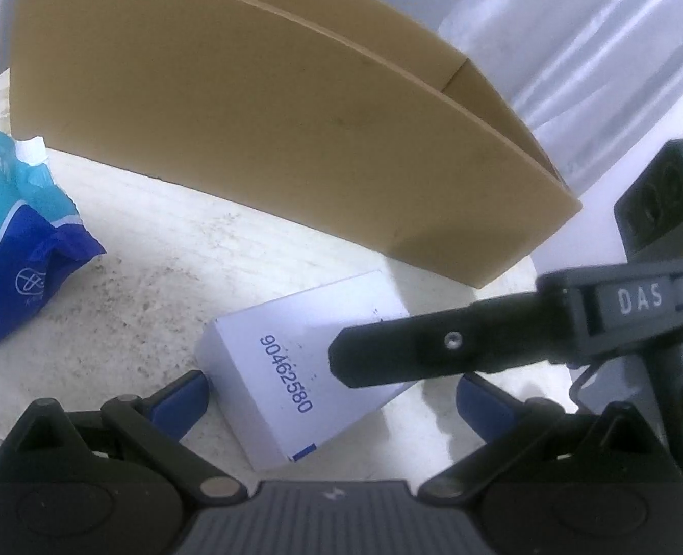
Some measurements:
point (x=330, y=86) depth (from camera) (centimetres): 16.8
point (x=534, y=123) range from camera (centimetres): 64.1
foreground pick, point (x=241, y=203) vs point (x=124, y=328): point (x=124, y=328)
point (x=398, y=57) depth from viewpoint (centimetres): 42.2
